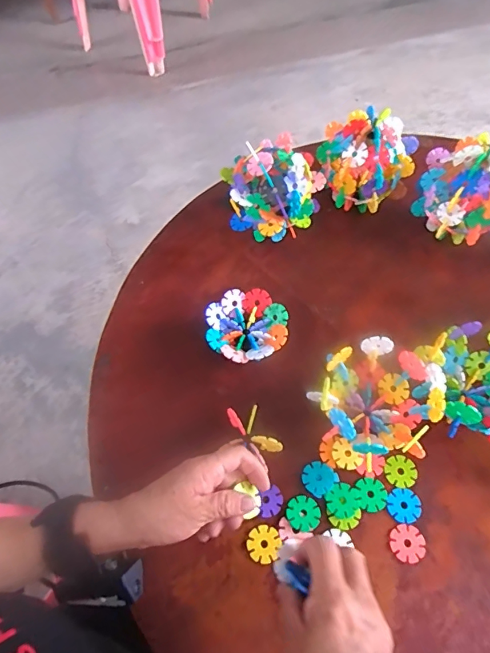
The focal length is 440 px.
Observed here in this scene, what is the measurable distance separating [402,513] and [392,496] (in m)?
0.02

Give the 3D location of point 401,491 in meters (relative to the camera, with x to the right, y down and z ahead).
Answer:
(0.154, 0.163, 0.435)

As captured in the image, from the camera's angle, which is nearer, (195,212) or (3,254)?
(195,212)

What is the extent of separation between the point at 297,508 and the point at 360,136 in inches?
16.73

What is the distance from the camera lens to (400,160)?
542mm

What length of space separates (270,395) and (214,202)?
0.30m

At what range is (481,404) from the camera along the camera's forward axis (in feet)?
1.50

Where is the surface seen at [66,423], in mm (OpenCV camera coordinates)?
(-410, 224, 1017)

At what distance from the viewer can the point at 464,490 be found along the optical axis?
17.16 inches

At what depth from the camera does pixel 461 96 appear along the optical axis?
1514 millimetres

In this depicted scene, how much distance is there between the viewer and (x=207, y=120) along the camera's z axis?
150.6cm

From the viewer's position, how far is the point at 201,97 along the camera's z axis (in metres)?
1.56

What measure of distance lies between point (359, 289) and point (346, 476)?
0.781ft

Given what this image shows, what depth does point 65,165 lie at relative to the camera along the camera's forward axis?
4.436 ft

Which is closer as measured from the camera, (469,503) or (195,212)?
(469,503)

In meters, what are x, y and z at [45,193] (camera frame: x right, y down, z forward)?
(-0.593, -0.395, 1.319)

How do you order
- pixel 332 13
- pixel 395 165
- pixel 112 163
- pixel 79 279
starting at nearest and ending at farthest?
1. pixel 395 165
2. pixel 79 279
3. pixel 112 163
4. pixel 332 13

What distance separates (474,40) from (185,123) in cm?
113.2

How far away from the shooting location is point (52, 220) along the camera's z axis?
1296 millimetres

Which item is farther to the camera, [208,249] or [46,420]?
[46,420]

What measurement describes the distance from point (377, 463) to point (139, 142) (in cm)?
133.3

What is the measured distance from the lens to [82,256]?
1.22 metres

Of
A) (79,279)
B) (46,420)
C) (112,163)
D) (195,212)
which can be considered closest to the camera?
(195,212)
